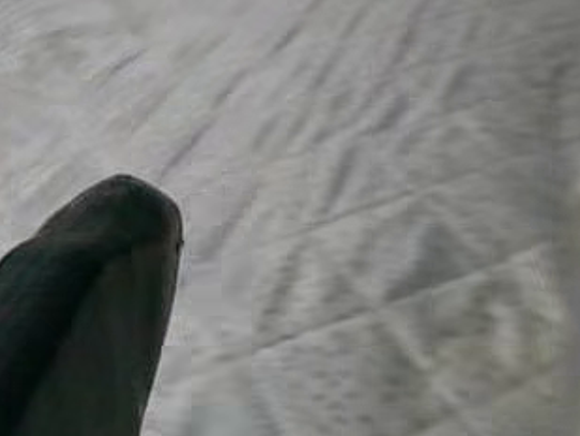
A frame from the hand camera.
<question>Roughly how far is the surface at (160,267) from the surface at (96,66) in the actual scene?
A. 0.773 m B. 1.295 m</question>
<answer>A.</answer>
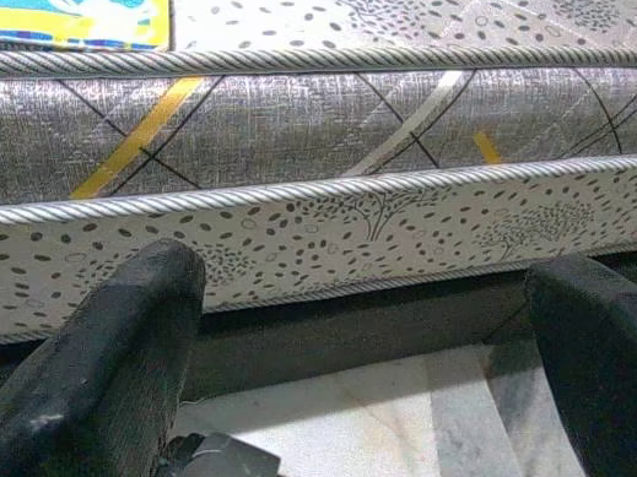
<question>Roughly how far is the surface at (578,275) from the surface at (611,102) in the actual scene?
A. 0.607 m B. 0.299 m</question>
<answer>B.</answer>
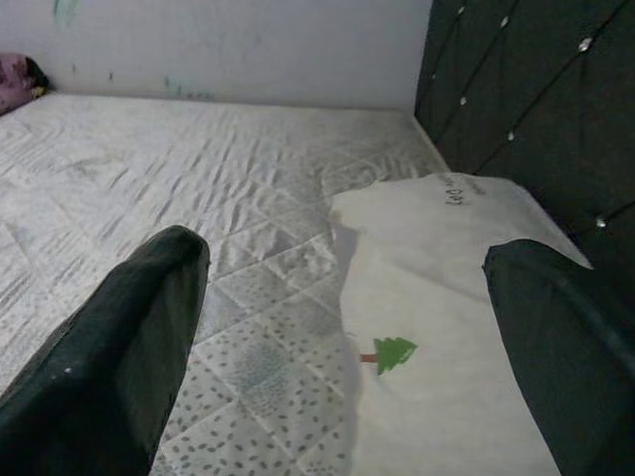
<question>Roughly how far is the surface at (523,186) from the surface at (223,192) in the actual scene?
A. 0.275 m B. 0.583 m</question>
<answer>B.</answer>
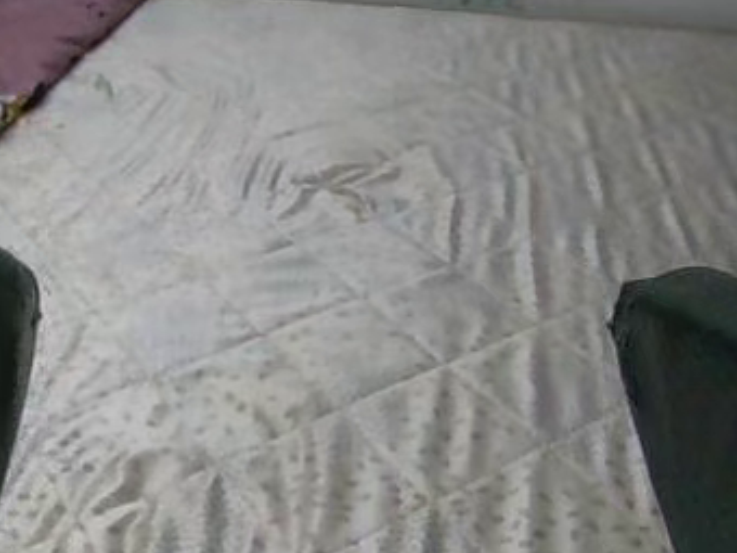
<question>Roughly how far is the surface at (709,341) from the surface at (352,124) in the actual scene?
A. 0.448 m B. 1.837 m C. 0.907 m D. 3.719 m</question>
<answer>C.</answer>
